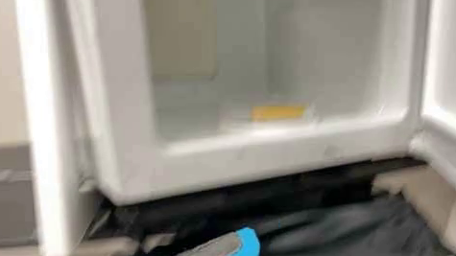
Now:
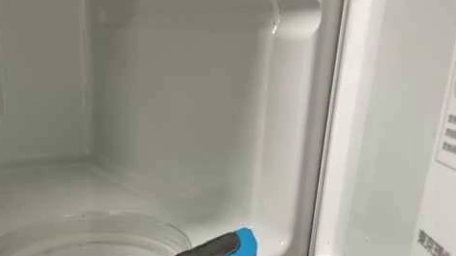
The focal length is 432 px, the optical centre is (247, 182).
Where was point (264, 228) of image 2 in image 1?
[388, 109]
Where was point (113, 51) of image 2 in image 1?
[284, 25]
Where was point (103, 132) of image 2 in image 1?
[276, 81]
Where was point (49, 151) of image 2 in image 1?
[244, 95]
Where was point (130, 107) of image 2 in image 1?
[296, 59]
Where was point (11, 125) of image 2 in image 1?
[224, 79]
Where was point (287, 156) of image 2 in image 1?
[402, 60]
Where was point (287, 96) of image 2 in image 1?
[400, 24]
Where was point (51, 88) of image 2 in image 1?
[246, 54]
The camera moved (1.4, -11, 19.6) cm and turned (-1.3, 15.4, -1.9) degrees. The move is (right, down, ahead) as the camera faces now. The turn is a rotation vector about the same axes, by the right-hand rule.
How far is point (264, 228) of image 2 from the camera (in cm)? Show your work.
Same point in image 1: (388, 109)
Lens distortion: small
Without the rotation = (388, 109) rotated by (1.3, -15.4, 1.9) degrees = (270, 105)
Shift in y = 105 - 228 = -123 px
Pixels from centre = 105 - 182 = -77 px
Depth = (focal length * move down - pixels from centre * move ahead) / shift = (432 * (-11) - (-77) * 19.6) / (-123) = (-4752 - (-1509.2)) / (-123) = -3242.8 / (-123) = 26.4 cm
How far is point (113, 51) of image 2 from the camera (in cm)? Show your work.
Same point in image 1: (284, 25)
Lens distortion: small
Without the rotation = (284, 25) rotated by (1.3, -15.4, 1.9) degrees = (172, 11)
Shift in x = 172 - 113 = 59 px
Pixels from centre = 172 - 247 = -75 px
Depth = (focal length * move right - pixels from centre * move ahead) / shift = (432 * 1.4 - (-75) * 19.6) / 59 = (604.8 - (-1470)) / 59 = 2074.8 / 59 = 35.2 cm
